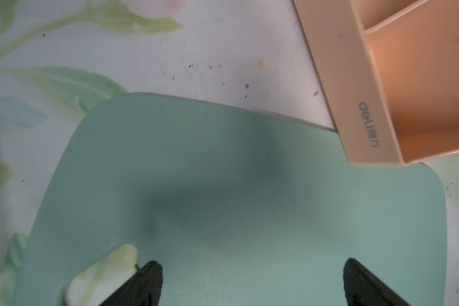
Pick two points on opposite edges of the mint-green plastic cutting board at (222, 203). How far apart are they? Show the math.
Physical size ≈ 34.1 cm
Edges: (42, 203), (444, 203)
Apparent size = 444 - 42 = 402 px
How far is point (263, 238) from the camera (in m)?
0.143
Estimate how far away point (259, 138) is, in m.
0.144
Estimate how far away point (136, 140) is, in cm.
12.0
